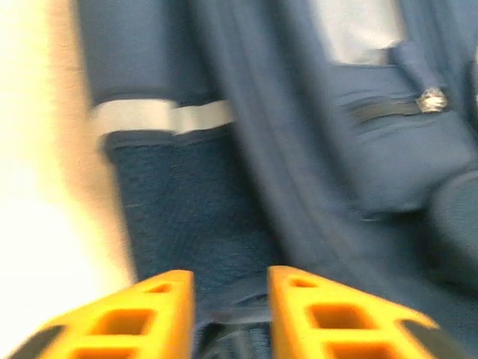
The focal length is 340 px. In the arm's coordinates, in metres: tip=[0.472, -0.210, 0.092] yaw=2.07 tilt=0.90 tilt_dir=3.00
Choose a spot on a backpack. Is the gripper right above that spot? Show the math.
Backpack: pixel (318, 212)
Where the gripper would land: (133, 268)
Offset right in the image: about 0.051 m
Offset up in the image: about 0.023 m
Image right, in the arm's axes = (cos(yaw), sin(yaw)) = (cos(2.07), sin(2.07)) = (-0.479, 0.878)
Image up, in the arm's axes = (-sin(yaw), cos(yaw)) = (-0.878, -0.479)
Move = offset right * image right + offset up * image up = 0.051 * (-0.479, 0.878) + 0.023 * (-0.878, -0.479) = (-0.045, 0.034) m
Target = tip + move = (0.472, -0.210) + (-0.045, 0.034) = (0.427, -0.176) m
Length of the move = sqrt((-0.045)^2 + 0.034^2) = 0.056 m
Lined up (within 0.02 m)? 0.056 >= 0.02, so no
